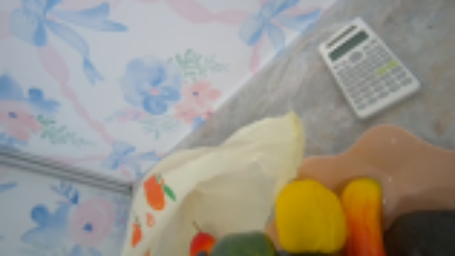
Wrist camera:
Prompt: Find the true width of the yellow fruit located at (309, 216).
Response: 2.8 in.

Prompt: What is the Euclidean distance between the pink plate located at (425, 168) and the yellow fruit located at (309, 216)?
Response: 4.9 in.

